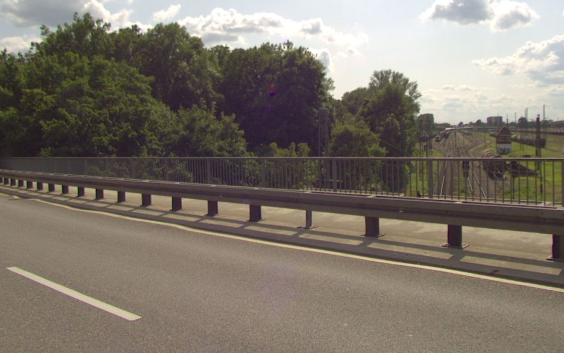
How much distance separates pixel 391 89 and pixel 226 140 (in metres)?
36.7

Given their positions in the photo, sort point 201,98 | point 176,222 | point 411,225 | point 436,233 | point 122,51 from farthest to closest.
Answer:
point 201,98 → point 122,51 → point 176,222 → point 411,225 → point 436,233

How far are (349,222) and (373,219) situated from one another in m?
0.46

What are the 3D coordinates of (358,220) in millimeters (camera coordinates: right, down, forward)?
(1397, 789, 9521)

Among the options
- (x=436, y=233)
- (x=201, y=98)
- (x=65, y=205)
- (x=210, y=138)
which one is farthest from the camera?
(x=201, y=98)

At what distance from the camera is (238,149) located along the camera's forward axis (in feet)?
162

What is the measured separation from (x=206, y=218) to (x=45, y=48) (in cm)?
5502

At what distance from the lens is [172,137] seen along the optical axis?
145 feet

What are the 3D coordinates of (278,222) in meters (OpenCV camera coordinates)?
(-0.07, 0.84, 9.61)

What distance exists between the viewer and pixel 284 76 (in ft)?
211

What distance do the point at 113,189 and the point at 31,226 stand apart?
9.38 feet

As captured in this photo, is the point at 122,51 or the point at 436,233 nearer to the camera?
the point at 436,233

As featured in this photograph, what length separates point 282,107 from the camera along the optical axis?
214ft

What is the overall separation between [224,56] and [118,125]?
3276cm

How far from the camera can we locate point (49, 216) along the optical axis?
40.7 feet

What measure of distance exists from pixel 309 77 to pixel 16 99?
37.0 m

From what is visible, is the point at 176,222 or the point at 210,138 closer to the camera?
the point at 176,222

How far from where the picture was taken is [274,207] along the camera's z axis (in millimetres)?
9124

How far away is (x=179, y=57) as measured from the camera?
200ft

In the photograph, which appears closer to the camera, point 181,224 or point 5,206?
point 181,224

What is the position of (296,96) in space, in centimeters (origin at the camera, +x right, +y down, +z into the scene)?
(174, -977, 6325)

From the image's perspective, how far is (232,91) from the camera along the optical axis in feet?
231

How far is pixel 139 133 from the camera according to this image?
1526 inches
